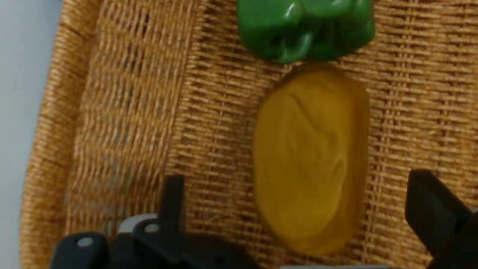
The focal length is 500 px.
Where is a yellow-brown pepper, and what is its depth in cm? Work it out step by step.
Location: (311, 157)
Opposite edges: (306, 254), (313, 64)
Size in the image = √((313 - 306)² + (254 - 64)²) = 190 px
Actual size ≈ 8.7 cm
Depth = focal length · actual size / size in the image = 500 · 8.7 / 190 = 22.9 cm
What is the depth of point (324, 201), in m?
0.214
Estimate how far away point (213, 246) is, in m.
0.120
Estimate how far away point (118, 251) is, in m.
0.135
